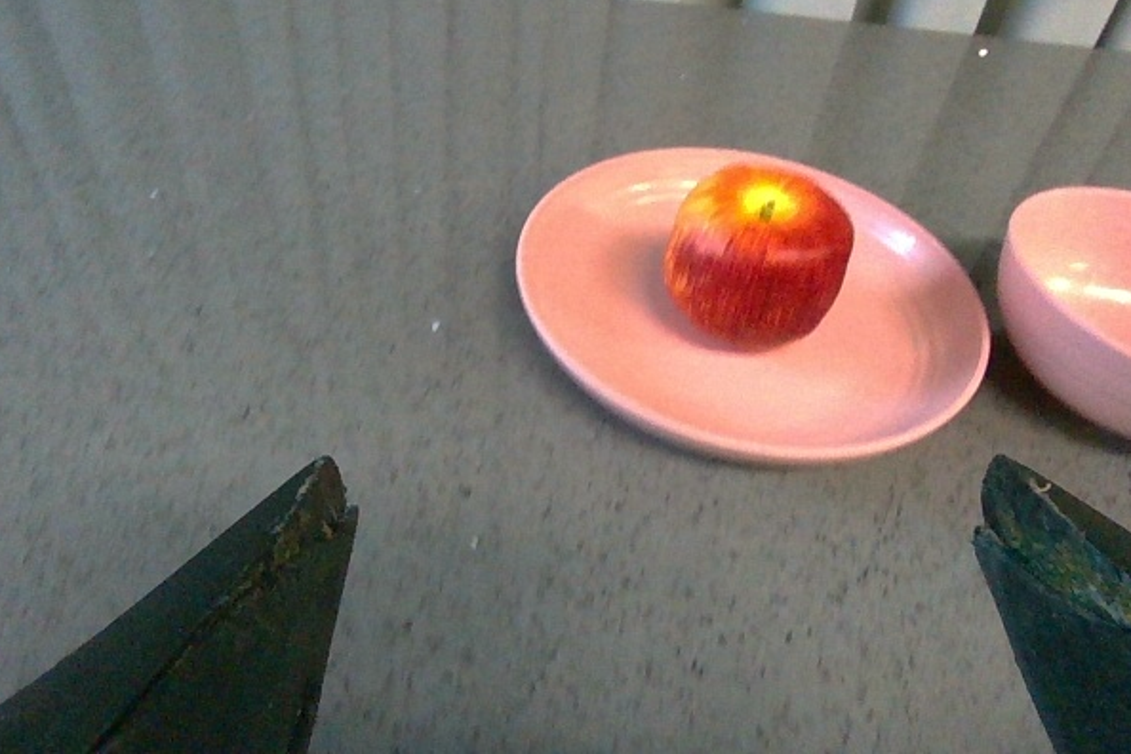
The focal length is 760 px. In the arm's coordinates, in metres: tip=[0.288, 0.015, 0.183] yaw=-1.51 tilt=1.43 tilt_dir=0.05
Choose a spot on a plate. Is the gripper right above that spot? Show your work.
Plate: pixel (893, 362)
Spot straight below the gripper: below the image
Gap right in the image ≈ 0.134 m
Gap up in the image ≈ 0.167 m
Image right, in the arm's axes = (cos(yaw), sin(yaw)) = (cos(-1.51), sin(-1.51)) = (0.061, -0.998)
Image up, in the arm's axes = (-sin(yaw), cos(yaw)) = (0.998, 0.061)
Move = gap right * image right + gap up * image up = 0.134 * (0.061, -0.998) + 0.167 * (0.998, 0.061) = (0.175, -0.124) m
Target = tip + move = (0.288, 0.015) + (0.175, -0.124) = (0.463, -0.109) m
Distance to move = sqrt(0.175^2 + (-0.124)^2) = 0.214 m
Lined up (within 0.02 m)? 0.214 >= 0.02, so no
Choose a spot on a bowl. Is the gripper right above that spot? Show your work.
Bowl: pixel (1097, 259)
Spot straight below the gripper: below the image
Gap right in the image ≈ 0.241 m
Gap up in the image ≈ 0.220 m
Image right, in the arm's axes = (cos(yaw), sin(yaw)) = (cos(-1.51), sin(-1.51)) = (0.061, -0.998)
Image up, in the arm's axes = (-sin(yaw), cos(yaw)) = (0.998, 0.061)
Move = gap right * image right + gap up * image up = 0.241 * (0.061, -0.998) + 0.220 * (0.998, 0.061) = (0.234, -0.227) m
Target = tip + move = (0.288, 0.015) + (0.234, -0.227) = (0.522, -0.212) m
Distance to move = sqrt(0.234^2 + (-0.227)^2) = 0.326 m
Lined up (within 0.02 m)? 0.326 >= 0.02, so no
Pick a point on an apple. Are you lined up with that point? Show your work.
Apple: pixel (762, 240)
Spot straight below the gripper: below the image
Gap right in the image ≈ 0.063 m
Gap up in the image ≈ 0.162 m
Image right, in the arm's axes = (cos(yaw), sin(yaw)) = (cos(-1.51), sin(-1.51)) = (0.061, -0.998)
Image up, in the arm's axes = (-sin(yaw), cos(yaw)) = (0.998, 0.061)
Move = gap right * image right + gap up * image up = 0.063 * (0.061, -0.998) + 0.162 * (0.998, 0.061) = (0.166, -0.053) m
Target = tip + move = (0.288, 0.015) + (0.166, -0.053) = (0.454, -0.038) m
Distance to move = sqrt(0.166^2 + (-0.053)^2) = 0.174 m
Lined up (within 0.02 m)? 0.174 >= 0.02, so no
